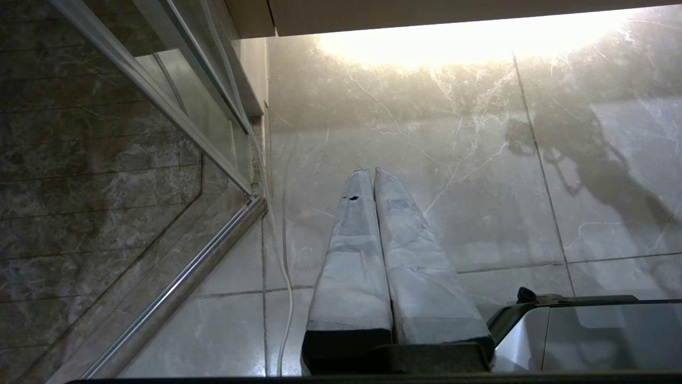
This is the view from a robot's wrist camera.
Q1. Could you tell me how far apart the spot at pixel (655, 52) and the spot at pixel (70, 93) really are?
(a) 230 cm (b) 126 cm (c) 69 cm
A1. (b) 126 cm

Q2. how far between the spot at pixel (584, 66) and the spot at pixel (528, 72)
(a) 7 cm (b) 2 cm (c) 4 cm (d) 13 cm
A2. (d) 13 cm

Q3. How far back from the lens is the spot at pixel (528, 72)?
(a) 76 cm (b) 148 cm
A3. (a) 76 cm

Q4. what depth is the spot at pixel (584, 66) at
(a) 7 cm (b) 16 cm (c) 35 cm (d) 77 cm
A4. (d) 77 cm

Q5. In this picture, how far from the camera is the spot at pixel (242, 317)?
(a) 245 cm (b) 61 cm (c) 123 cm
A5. (b) 61 cm

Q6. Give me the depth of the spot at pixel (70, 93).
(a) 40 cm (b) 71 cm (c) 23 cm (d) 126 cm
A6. (b) 71 cm

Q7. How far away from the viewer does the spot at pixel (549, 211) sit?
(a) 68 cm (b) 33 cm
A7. (a) 68 cm

